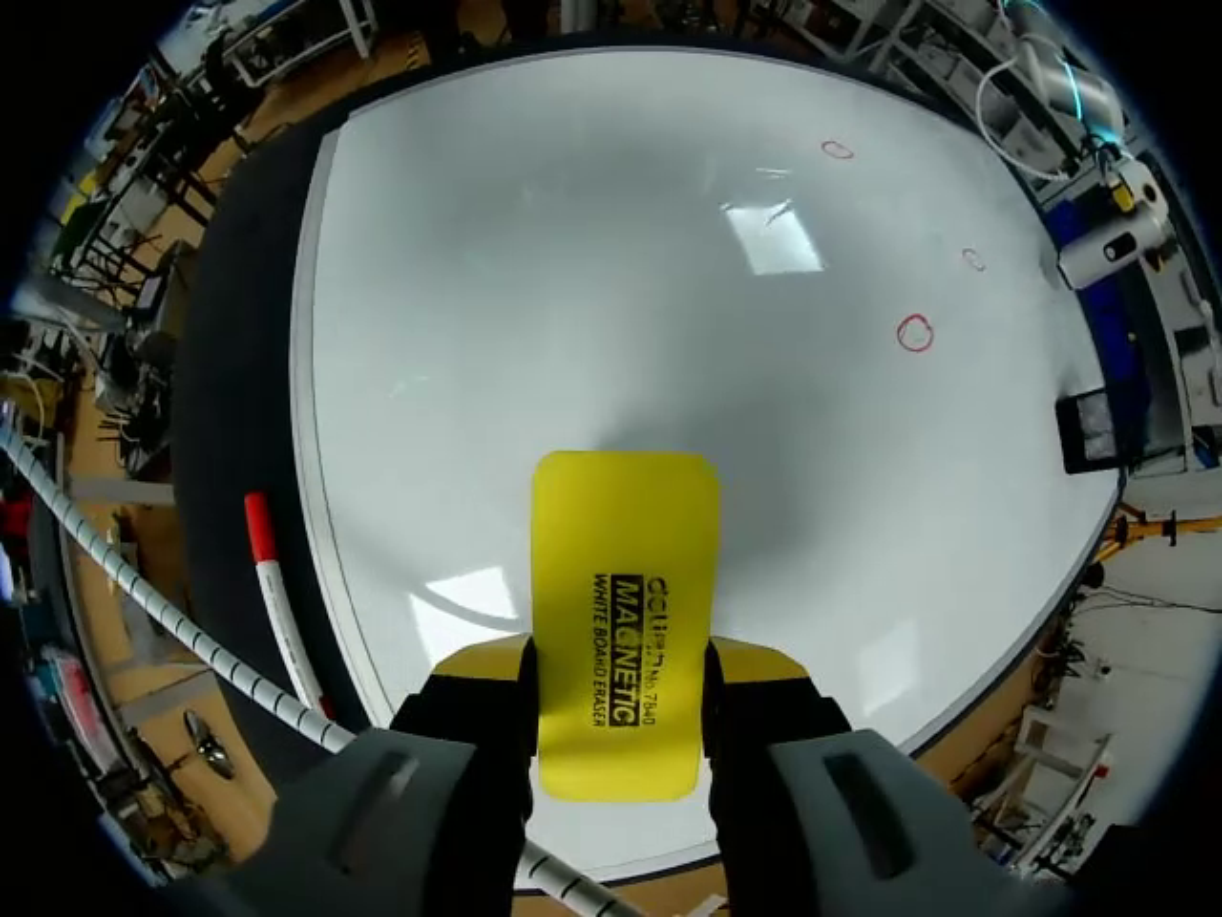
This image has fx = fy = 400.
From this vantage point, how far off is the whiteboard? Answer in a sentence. Seen from the camera, the whiteboard lies at a depth of 18.8 centimeters.
